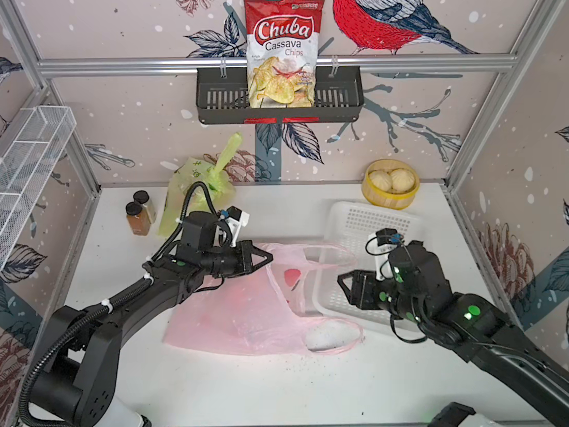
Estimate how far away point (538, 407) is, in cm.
46.3
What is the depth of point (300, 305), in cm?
91.3
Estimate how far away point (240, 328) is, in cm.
84.9
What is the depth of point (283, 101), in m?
0.885
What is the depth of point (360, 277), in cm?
66.5
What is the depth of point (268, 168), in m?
1.252
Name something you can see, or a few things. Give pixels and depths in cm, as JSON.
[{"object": "pink plastic bag", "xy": [256, 310], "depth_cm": 87.5}, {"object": "green avocado print plastic bag", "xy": [193, 170], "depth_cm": 98.5}, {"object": "brown spice jar", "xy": [138, 220], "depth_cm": 105.8}, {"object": "white wire mesh shelf", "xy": [47, 126], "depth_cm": 94.3}, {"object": "yellow bowl with buns", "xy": [388, 183], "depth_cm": 115.2}, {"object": "Chuba cassava chips bag", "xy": [281, 70], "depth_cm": 86.7}]
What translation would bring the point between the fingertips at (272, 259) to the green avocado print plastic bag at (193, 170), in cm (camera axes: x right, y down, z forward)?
-20.0, -21.6, 14.5
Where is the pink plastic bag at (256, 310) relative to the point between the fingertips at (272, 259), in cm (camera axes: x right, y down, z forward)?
-3.4, 12.4, 3.4
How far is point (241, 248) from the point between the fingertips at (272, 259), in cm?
10.9
